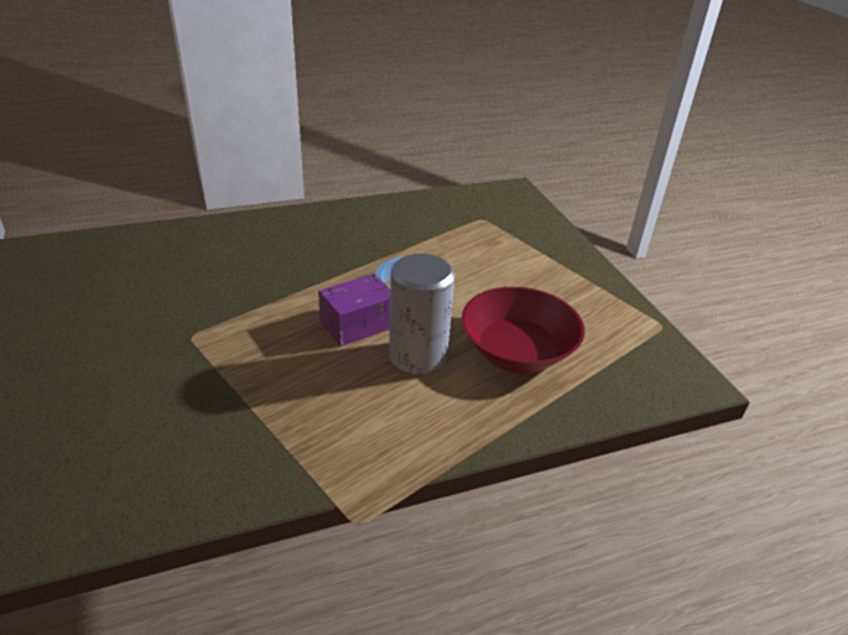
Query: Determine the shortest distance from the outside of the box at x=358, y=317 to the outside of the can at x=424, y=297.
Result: 2.6cm
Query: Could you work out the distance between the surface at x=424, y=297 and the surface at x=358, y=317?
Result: 11.8cm
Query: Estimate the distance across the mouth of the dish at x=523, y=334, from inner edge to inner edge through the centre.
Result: 13.3cm
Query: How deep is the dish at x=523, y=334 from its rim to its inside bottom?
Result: 3.2cm
